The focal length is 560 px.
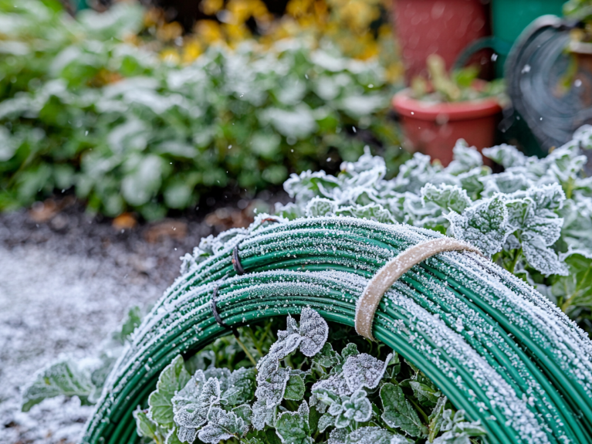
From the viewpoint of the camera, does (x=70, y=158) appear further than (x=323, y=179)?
Yes

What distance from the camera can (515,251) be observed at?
1121mm

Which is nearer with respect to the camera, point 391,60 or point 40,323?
point 40,323

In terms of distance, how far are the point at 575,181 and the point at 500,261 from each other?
0.31 metres

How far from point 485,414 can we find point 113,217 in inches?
123

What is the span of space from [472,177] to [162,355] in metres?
0.71

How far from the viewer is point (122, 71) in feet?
11.8

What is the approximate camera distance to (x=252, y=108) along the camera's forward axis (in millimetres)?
3302

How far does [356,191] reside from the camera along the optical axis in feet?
3.72

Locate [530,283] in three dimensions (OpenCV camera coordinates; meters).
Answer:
(0.44, 0.12, 1.06)

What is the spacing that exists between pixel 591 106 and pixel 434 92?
3.07 ft

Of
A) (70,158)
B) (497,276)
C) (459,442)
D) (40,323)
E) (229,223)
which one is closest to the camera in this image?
(459,442)

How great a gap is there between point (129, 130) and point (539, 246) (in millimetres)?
2720

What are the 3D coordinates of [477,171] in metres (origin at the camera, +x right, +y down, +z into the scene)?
(0.38, -0.11, 1.17)

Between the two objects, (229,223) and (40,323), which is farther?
(229,223)

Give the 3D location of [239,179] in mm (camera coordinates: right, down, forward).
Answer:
(-329, -248, 3277)

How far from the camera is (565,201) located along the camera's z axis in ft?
3.81

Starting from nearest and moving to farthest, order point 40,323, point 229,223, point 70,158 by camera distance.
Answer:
point 40,323
point 229,223
point 70,158

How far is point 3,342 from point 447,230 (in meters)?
2.09

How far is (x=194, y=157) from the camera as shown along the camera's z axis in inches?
125

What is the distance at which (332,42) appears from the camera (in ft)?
14.5

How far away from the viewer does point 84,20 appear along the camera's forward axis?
4.48m

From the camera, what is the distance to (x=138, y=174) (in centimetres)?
314
